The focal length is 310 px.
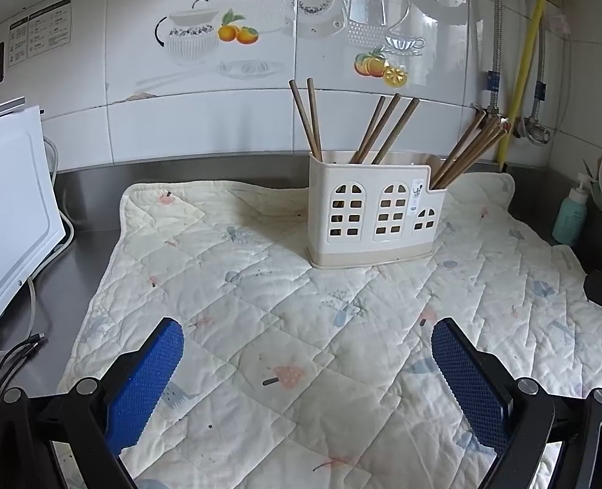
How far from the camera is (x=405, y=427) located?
21.2cm

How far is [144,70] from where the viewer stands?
1.320 feet

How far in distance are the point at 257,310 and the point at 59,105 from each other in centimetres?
51.7

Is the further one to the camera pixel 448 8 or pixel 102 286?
pixel 448 8

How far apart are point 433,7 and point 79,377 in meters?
0.745

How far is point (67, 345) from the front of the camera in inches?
10.69

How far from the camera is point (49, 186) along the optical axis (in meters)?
0.384

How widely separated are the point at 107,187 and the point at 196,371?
0.403m

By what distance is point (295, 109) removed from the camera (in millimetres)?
480

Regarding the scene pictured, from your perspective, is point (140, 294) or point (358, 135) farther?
point (358, 135)

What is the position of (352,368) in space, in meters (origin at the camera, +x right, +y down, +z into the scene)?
(0.047, 0.116, 0.270)

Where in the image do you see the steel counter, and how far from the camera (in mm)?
[88, 239], 478 mm

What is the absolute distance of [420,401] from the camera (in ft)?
0.765

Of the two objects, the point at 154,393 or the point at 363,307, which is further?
the point at 363,307

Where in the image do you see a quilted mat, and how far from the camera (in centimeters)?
[305, 360], 27.8 centimeters

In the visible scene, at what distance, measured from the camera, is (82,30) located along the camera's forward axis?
1.096 feet

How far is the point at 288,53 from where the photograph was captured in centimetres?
42.9

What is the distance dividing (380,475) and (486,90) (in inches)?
25.95

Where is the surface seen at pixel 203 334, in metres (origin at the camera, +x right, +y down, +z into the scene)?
(-0.100, 0.094, 0.299)
